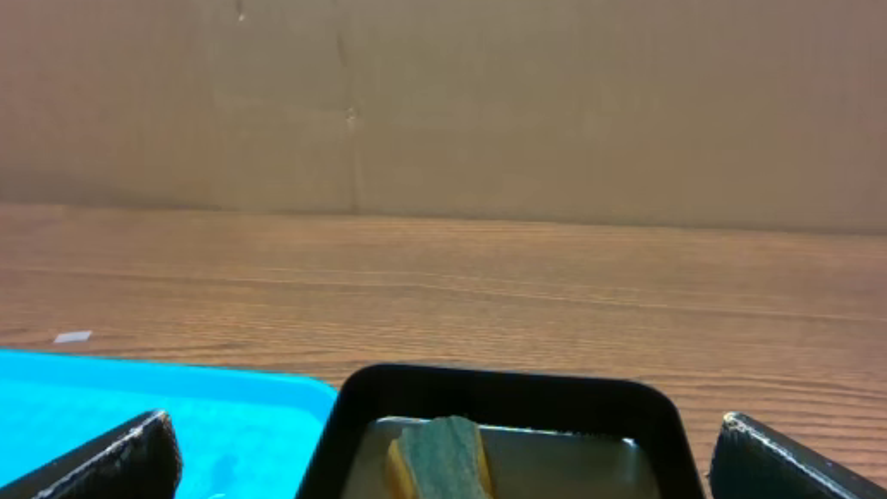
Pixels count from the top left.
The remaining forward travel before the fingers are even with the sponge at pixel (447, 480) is 12.6 centimeters.
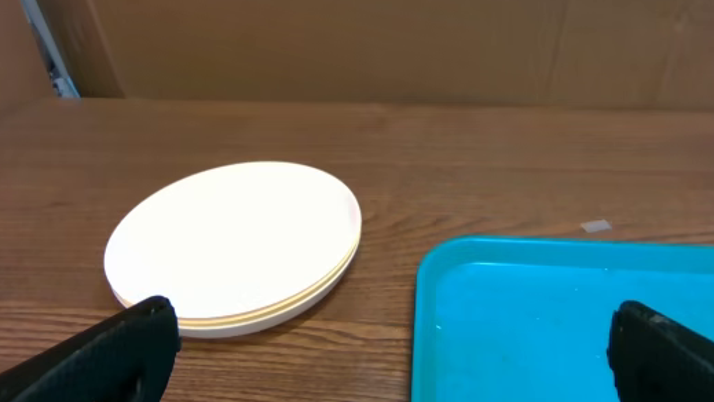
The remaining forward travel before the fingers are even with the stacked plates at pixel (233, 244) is 22.0 centimeters.
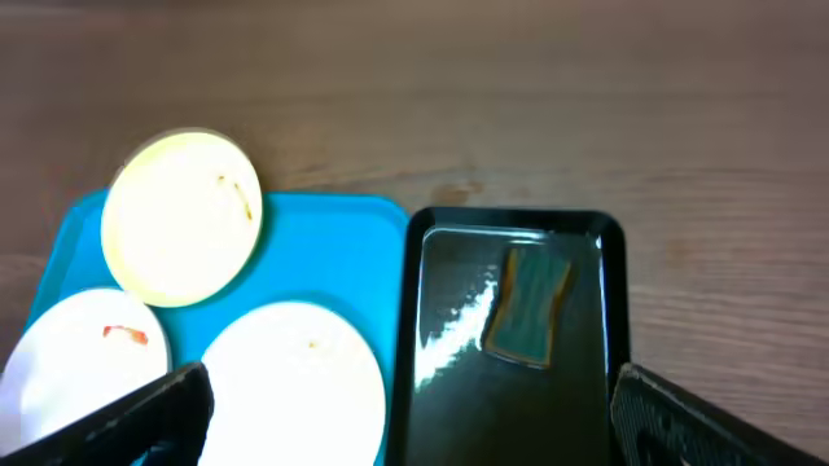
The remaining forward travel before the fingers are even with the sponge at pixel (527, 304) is 23.9 centimeters.
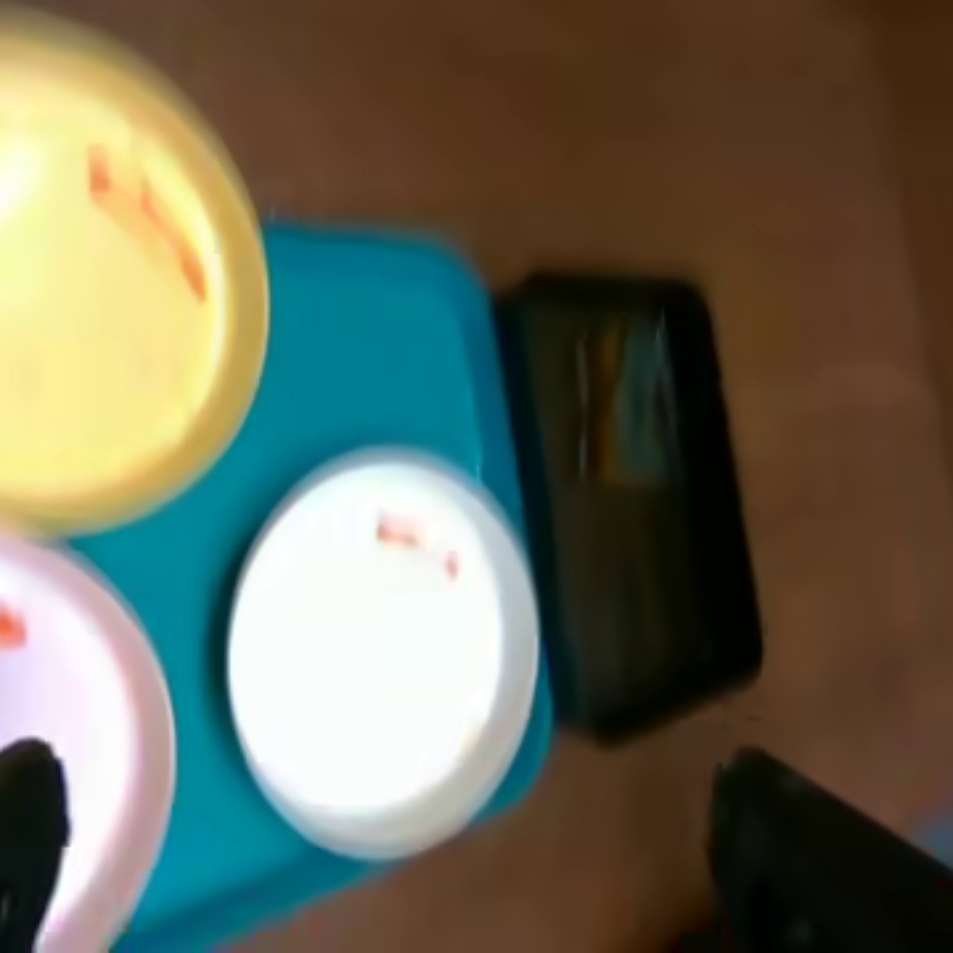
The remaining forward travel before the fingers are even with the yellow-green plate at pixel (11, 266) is 26.0 centimeters.
